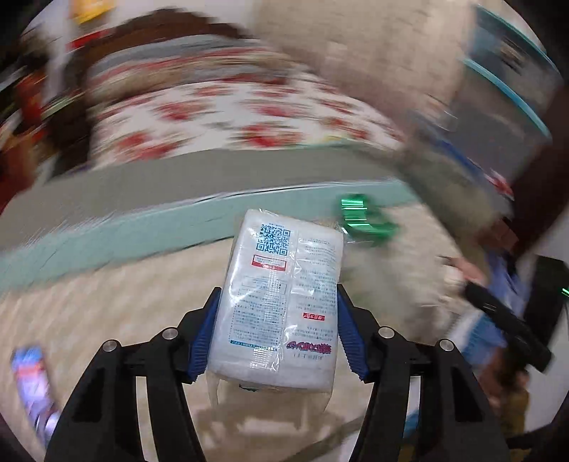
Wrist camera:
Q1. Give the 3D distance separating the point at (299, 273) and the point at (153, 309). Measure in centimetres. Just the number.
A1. 19.3

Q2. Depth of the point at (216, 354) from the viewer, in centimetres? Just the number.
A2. 8.7

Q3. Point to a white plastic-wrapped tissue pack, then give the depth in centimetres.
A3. (281, 302), 10.5 centimeters

